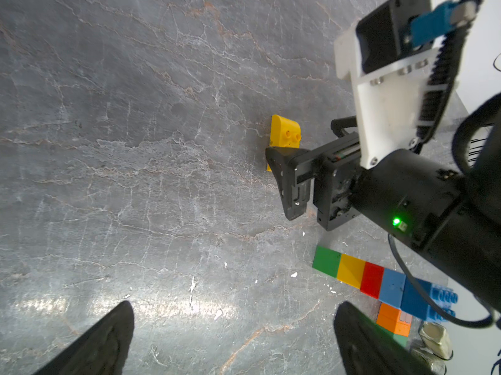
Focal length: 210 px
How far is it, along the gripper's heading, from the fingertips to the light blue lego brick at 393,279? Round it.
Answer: Roughly 9cm.
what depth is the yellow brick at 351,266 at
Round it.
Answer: Roughly 25cm.
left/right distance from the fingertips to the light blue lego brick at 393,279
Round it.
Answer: Right 16cm.
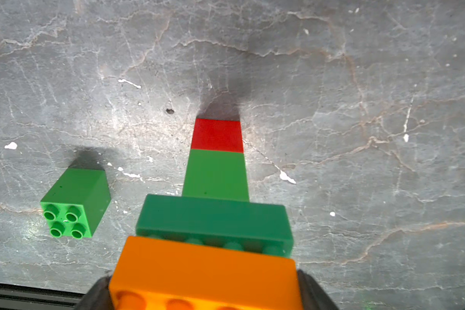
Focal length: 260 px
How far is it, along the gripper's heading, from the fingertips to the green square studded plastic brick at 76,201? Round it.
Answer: Roughly 8cm.
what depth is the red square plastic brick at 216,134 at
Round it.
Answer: Roughly 17cm.
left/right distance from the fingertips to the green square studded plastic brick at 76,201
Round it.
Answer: Left 9cm.
